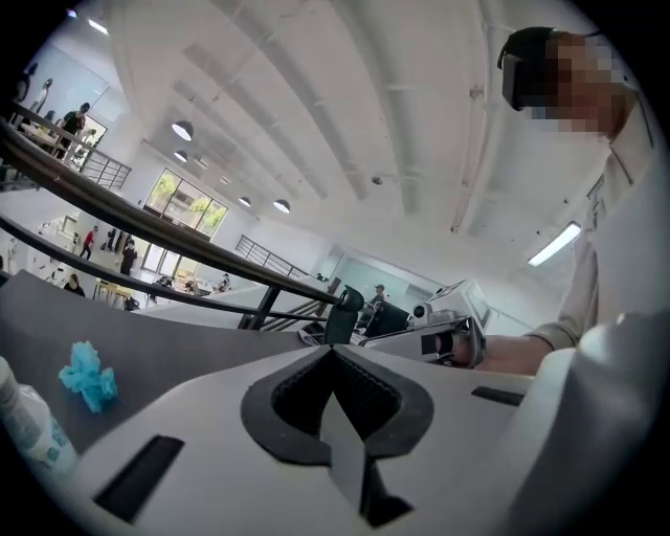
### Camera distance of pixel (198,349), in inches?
Approximately 13.1 in

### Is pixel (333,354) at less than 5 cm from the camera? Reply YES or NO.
NO

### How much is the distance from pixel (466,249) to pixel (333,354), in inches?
Approximately 154.9 in

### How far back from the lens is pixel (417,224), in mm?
Approximately 3254 mm

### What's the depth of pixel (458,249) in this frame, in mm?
Approximately 2852 mm

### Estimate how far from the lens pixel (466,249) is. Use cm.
Approximately 277.2 cm

